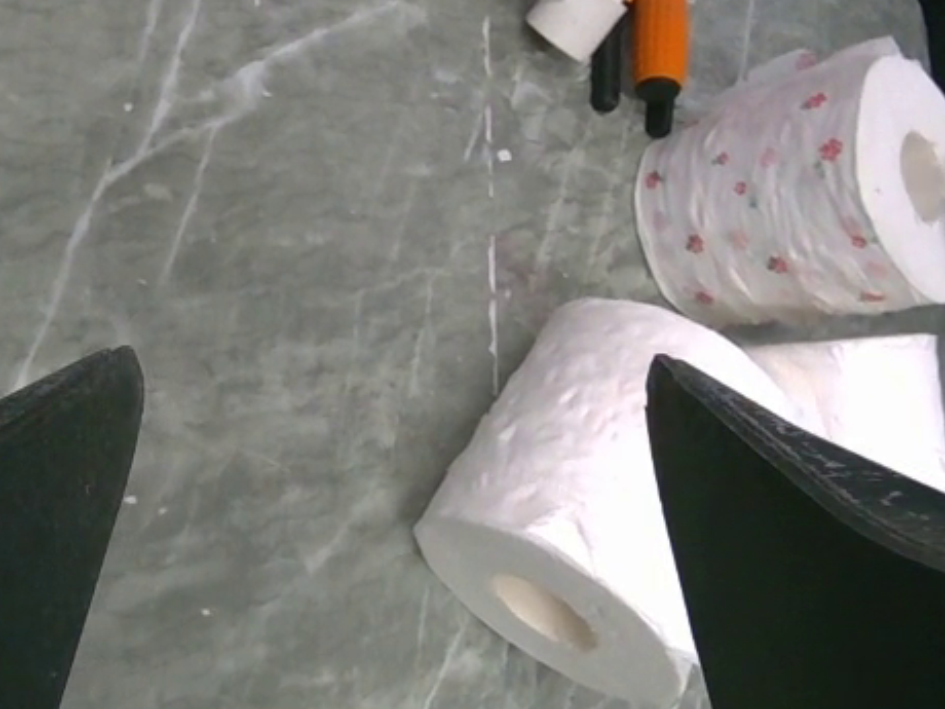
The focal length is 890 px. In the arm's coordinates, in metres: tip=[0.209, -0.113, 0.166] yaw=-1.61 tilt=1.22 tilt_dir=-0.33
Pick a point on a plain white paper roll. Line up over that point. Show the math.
Plain white paper roll: pixel (861, 385)
Where the gripper would land: (91, 414)
Error right in the picture ≈ 0.262 m
Error up in the picture ≈ 0.018 m
Picture right, in the arm's axes = (cos(yaw), sin(yaw)) = (cos(-1.61), sin(-1.61)) = (-0.039, -0.999)
Picture up, in the arm's axes = (-sin(yaw), cos(yaw)) = (0.999, -0.039)
Move = error right · picture right + error up · picture up = 0.262 · (-0.039, -0.999) + 0.018 · (0.999, -0.039) = (0.008, -0.262) m
Target = tip + move = (0.209, -0.113) + (0.008, -0.262) = (0.217, -0.375) m
Distance to move = √(0.008² + (-0.262)²) = 0.262 m
Lined up already (within 0.02 m)? 0.262 ≥ 0.02, so no
